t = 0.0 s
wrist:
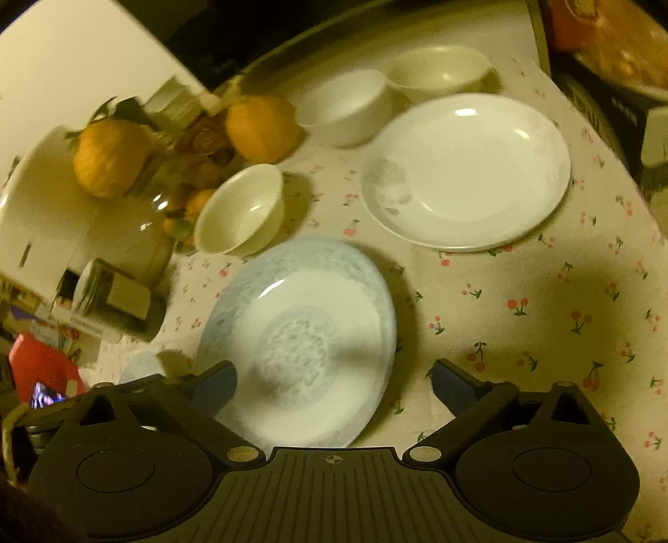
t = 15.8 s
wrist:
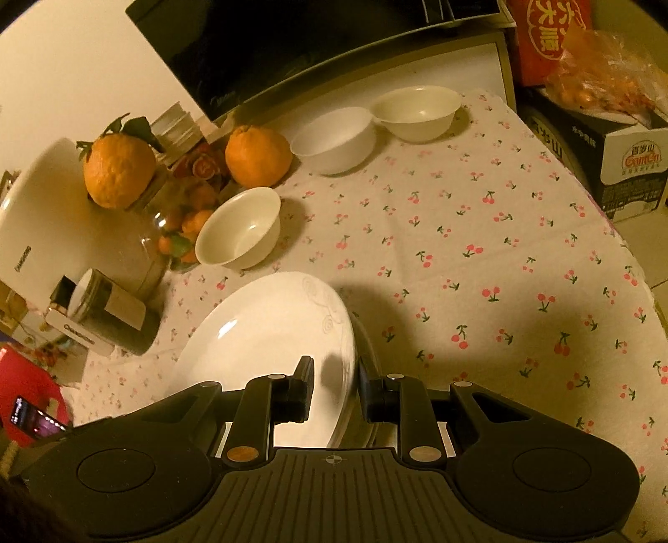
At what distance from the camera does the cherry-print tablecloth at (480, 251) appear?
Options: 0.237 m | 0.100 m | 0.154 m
0.237 m
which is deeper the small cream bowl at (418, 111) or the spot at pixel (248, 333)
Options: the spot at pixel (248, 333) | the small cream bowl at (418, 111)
the small cream bowl at (418, 111)
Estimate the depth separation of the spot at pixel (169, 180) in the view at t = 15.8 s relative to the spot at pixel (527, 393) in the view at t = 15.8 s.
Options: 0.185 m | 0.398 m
0.185 m
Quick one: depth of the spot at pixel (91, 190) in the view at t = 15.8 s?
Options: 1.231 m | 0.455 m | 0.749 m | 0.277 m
0.277 m
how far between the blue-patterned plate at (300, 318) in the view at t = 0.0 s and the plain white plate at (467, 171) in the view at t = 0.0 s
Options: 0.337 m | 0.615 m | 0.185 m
0.185 m
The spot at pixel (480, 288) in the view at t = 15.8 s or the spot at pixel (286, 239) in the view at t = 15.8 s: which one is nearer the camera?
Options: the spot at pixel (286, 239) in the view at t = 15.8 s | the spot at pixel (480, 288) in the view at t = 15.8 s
the spot at pixel (480, 288) in the view at t = 15.8 s
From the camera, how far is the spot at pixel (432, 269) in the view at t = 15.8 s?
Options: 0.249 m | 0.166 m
0.249 m
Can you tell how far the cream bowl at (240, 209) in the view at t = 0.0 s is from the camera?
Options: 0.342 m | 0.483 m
0.342 m
